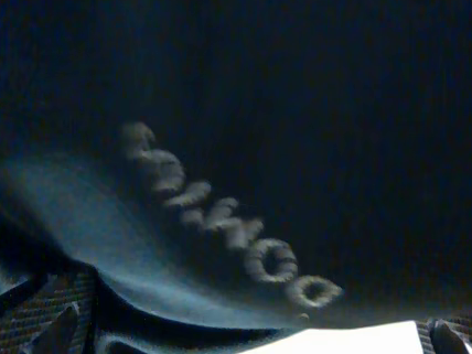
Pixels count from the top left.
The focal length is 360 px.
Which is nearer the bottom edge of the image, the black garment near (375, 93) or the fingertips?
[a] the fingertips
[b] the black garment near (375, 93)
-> [a]
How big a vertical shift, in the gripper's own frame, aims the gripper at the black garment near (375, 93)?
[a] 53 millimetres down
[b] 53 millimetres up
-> [b]
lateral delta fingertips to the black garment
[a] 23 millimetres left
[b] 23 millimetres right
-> [b]
